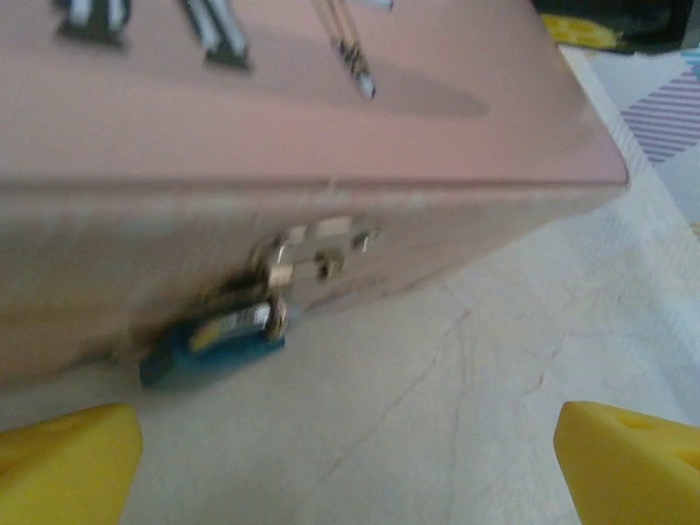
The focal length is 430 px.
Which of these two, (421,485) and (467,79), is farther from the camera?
(421,485)

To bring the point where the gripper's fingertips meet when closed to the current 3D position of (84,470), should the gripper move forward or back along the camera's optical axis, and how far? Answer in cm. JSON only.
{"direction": "back", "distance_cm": 1.8}

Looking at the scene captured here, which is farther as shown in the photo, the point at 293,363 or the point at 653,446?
the point at 293,363

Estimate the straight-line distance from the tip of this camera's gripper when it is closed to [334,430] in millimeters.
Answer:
46

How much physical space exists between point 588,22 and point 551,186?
3.71 inches

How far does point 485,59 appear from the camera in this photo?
102 millimetres

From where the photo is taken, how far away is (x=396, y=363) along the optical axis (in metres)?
0.161

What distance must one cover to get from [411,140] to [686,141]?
657 mm

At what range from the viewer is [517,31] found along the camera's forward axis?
0.127 metres

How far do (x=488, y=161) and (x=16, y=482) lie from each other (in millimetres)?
93

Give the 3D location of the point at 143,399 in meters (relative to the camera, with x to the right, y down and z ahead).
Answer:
(-0.051, 0.035, 0.108)

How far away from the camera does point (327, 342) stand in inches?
5.79

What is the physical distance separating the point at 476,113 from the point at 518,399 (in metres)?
0.150

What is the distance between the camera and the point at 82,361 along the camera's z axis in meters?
0.093

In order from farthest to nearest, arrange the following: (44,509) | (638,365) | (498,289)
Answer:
(638,365)
(498,289)
(44,509)

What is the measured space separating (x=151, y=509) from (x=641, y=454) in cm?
10.2

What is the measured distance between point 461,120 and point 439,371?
0.115 meters

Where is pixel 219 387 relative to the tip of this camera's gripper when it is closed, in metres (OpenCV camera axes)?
(-0.036, 0.000, 0.027)

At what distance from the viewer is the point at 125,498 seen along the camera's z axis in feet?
0.292

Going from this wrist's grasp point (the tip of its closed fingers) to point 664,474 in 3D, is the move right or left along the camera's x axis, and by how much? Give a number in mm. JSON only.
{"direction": "right", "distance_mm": 47}

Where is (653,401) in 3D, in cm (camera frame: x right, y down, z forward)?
(19.6, 8.7, 26.9)

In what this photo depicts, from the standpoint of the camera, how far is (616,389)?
0.248 m

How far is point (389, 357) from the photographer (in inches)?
6.31

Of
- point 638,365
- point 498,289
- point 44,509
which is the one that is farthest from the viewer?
point 638,365

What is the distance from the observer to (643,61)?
22.27 inches

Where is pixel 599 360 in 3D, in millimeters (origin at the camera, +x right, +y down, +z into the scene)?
(151, 57, 251)

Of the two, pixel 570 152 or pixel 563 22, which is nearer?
pixel 570 152
